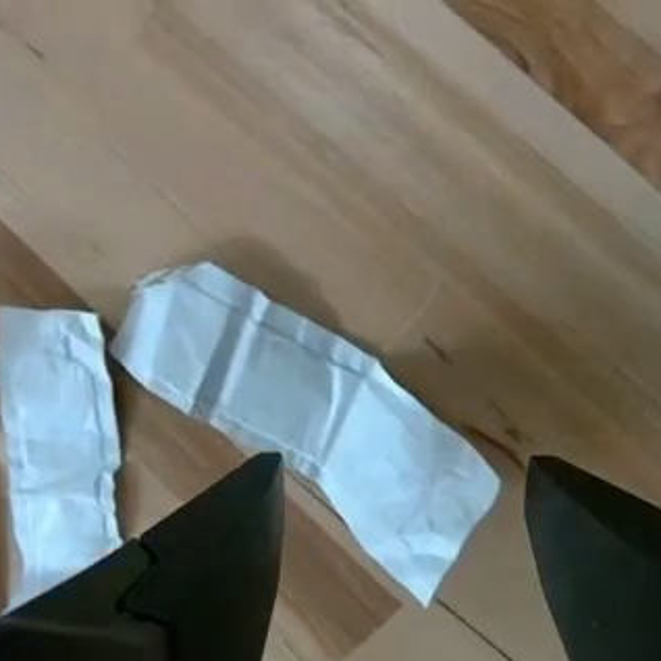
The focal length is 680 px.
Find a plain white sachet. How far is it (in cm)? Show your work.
Position in the image: (221, 350)
Edge pixels: (142, 280), (467, 535)
Size in the image = √((467 − 142)² + (535 − 280)²) = 413 px
Physical size ≈ 8.0 cm
Distance from the camera = focal length × physical size ÷ size in the image = 680 × 8.0 ÷ 413 = 13.2 cm
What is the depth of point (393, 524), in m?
0.127
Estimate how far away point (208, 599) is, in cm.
6.7
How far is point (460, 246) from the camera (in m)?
0.120
